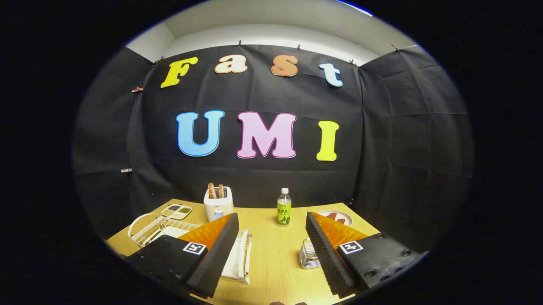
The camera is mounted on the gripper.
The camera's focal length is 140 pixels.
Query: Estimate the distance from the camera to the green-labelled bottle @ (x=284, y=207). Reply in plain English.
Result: The distance from the camera to the green-labelled bottle @ (x=284, y=207) is 20.9 in.
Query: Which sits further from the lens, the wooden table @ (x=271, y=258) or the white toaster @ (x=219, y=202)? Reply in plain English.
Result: When the white toaster @ (x=219, y=202) and the wooden table @ (x=271, y=258) are compared by camera distance, the farther is the white toaster.
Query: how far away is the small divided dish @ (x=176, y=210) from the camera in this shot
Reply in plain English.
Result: Along the camera's viewing axis, the small divided dish @ (x=176, y=210) is 21.3 in out.
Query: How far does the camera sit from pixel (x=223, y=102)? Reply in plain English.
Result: The z-distance from the camera to pixel (x=223, y=102) is 28.0 in.
